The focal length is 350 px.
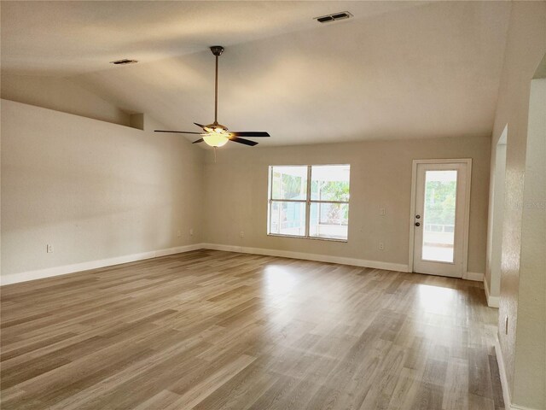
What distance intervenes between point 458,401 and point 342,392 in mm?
775

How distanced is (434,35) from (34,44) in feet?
14.3

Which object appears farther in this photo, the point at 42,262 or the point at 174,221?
the point at 174,221

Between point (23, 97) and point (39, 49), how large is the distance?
1.78 metres

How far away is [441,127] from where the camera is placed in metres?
5.79

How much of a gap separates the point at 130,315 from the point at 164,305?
1.49 ft

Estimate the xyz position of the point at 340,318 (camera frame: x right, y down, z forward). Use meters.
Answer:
(0.76, 1.27, 3.96)

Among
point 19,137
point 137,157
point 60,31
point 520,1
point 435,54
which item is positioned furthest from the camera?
point 137,157

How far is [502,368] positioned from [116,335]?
330 cm

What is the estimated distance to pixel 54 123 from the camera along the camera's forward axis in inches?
220

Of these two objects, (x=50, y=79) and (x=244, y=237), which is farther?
(x=244, y=237)

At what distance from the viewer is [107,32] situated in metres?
3.54

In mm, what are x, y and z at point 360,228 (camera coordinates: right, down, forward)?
(1694, 454, 6840)

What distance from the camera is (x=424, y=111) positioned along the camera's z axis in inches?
212

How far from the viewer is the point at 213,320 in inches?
149

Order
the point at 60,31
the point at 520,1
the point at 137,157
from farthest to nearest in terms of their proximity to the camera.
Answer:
the point at 137,157
the point at 60,31
the point at 520,1

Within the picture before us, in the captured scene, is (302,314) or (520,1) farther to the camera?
(302,314)

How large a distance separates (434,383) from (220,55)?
4298mm

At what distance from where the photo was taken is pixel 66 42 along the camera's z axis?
3.82m

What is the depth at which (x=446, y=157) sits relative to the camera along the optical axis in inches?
239

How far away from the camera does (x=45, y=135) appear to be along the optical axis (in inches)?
216

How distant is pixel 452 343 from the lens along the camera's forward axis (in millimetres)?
3348

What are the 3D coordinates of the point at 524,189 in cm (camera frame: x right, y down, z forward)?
(146, -9, 205)
